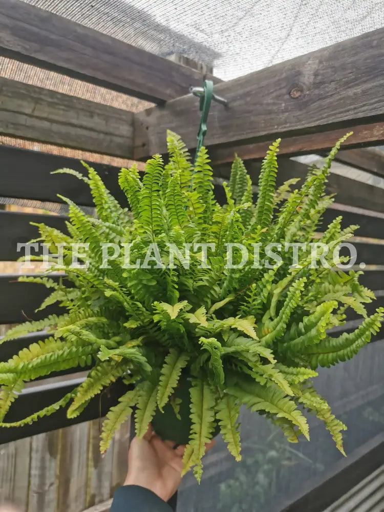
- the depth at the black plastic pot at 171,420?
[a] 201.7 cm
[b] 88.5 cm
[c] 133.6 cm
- b
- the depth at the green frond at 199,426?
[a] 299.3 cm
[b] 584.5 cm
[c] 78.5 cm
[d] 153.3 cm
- c
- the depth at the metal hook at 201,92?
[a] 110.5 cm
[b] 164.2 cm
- a
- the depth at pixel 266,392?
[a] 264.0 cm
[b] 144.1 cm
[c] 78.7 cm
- c
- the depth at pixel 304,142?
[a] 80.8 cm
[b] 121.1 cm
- b
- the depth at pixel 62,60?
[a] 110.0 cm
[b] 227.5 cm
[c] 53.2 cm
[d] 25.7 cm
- a
